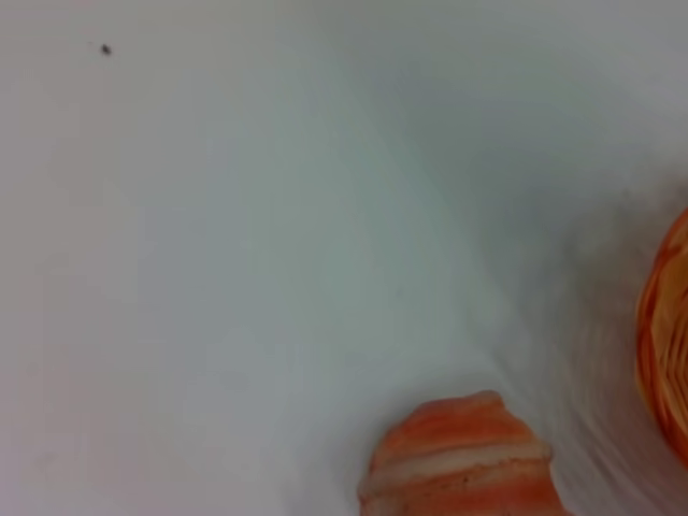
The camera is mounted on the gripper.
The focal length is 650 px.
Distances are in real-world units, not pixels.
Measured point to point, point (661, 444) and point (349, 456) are 4.6 in apart.
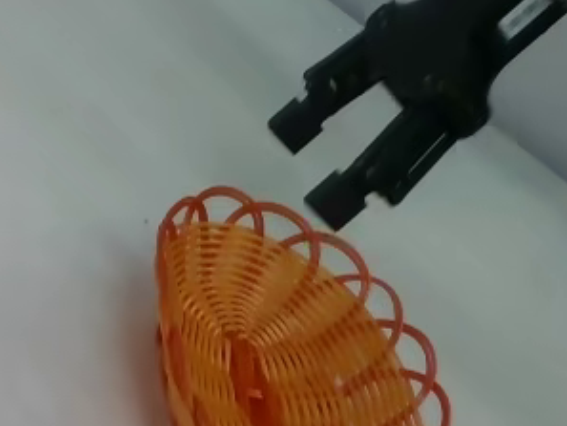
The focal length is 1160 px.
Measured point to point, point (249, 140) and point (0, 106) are 6.0 in apart.
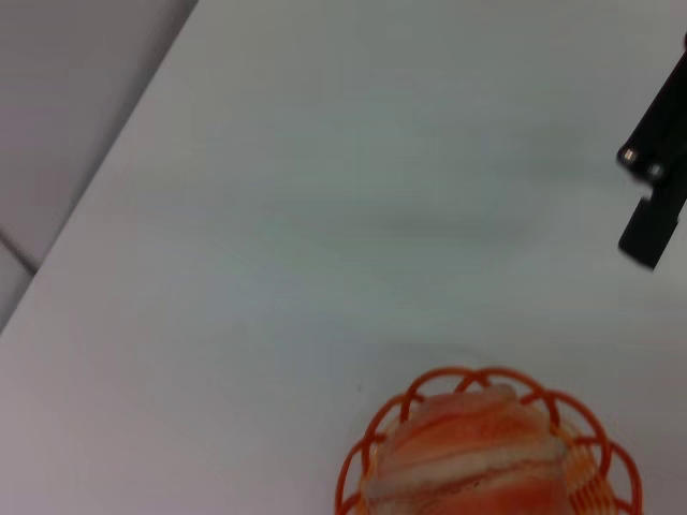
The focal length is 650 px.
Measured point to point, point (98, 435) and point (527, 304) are 9.6 in apart.
